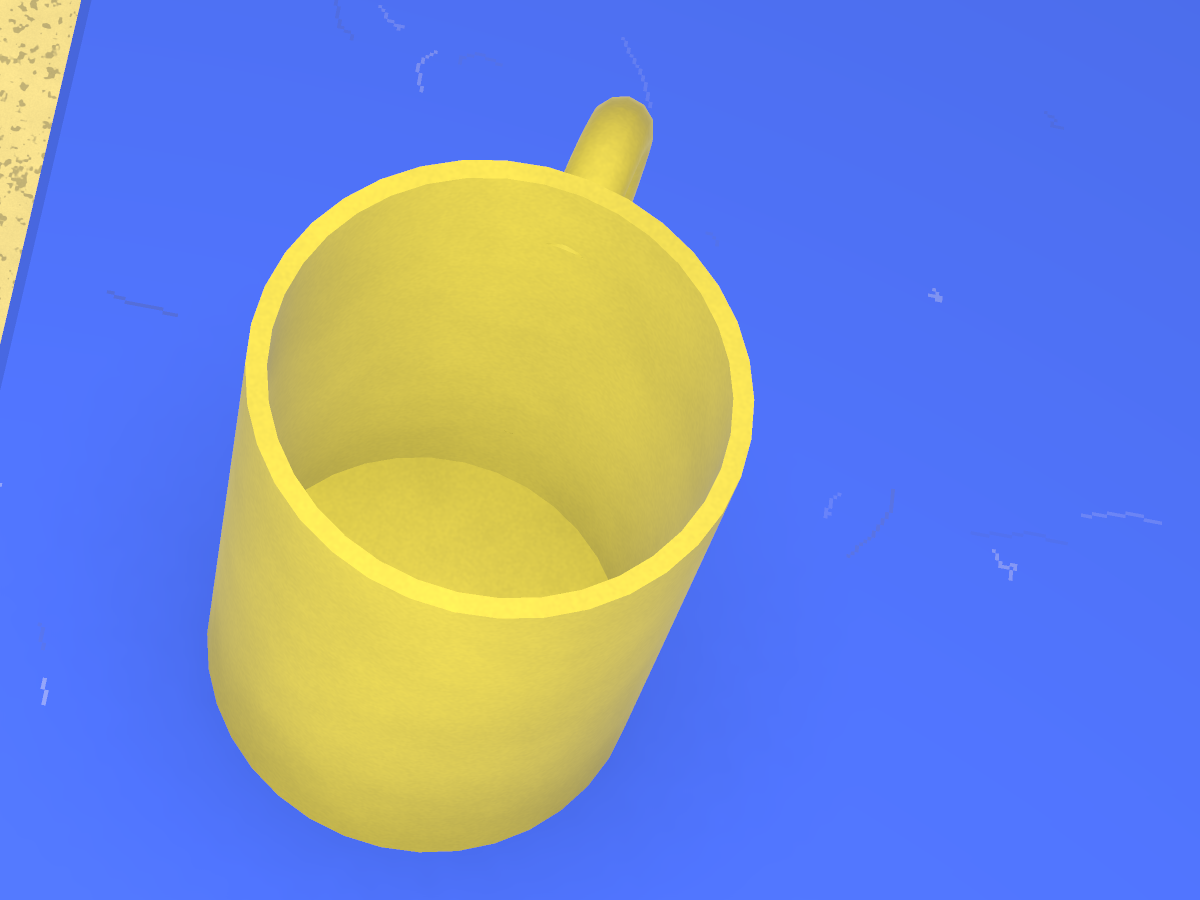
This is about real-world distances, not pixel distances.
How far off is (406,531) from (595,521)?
0.032 meters

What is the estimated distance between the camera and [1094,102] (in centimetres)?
61.8

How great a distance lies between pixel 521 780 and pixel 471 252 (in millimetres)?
82

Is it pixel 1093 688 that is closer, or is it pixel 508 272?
pixel 508 272

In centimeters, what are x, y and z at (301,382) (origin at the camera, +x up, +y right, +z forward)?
(1.0, -4.6, 50.9)

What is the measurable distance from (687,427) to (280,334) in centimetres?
6.3

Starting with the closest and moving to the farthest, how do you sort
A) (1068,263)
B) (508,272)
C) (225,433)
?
(508,272) → (225,433) → (1068,263)

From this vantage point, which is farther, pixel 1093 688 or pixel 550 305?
pixel 1093 688

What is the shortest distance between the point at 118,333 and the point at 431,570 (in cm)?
6.9

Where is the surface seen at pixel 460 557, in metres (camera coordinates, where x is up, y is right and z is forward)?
(-0.018, -0.023, 0.553)

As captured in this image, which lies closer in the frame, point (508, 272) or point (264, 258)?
point (508, 272)

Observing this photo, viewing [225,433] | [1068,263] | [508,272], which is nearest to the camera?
[508,272]

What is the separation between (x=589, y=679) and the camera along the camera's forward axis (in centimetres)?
47.9

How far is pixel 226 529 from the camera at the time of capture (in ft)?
1.630

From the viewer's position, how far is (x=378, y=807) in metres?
0.518

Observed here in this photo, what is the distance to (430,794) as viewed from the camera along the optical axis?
0.509 m

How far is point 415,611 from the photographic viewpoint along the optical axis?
0.449 metres

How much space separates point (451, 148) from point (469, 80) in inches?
0.58

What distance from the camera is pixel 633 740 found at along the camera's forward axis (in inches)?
21.57

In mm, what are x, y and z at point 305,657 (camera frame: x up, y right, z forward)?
(-30, -43, 482)

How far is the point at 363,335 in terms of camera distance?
0.511m

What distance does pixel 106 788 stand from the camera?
53.0 cm

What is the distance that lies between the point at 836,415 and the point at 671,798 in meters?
0.078
